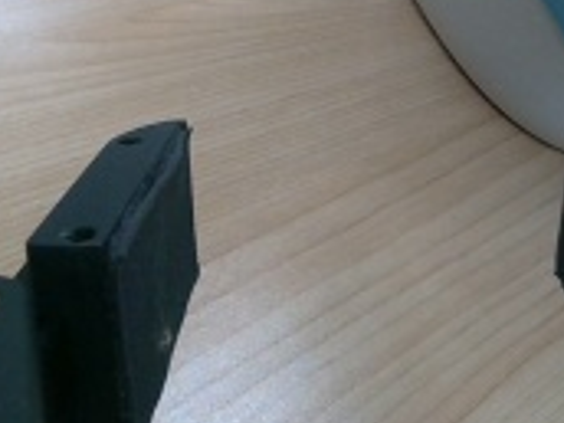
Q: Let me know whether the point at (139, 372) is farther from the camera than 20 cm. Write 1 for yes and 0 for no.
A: 0
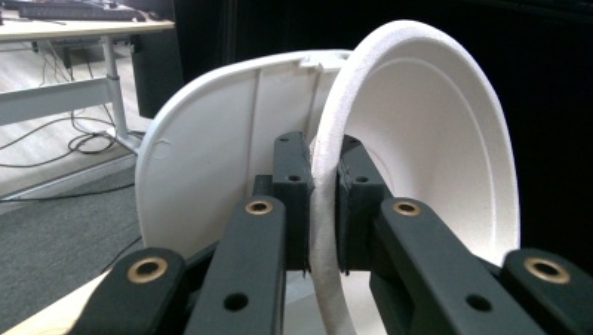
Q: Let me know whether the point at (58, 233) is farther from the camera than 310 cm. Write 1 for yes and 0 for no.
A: 0
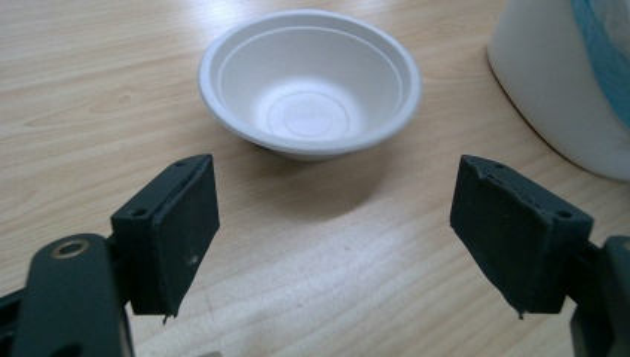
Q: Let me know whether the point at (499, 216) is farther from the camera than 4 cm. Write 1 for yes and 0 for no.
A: 1
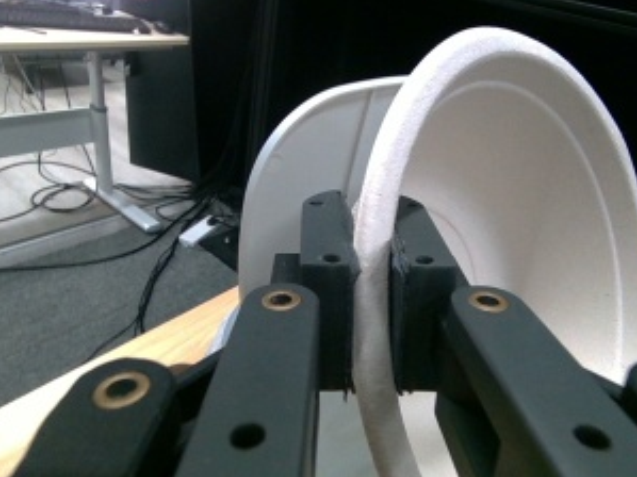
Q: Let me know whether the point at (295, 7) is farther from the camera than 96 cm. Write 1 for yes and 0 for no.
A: 1
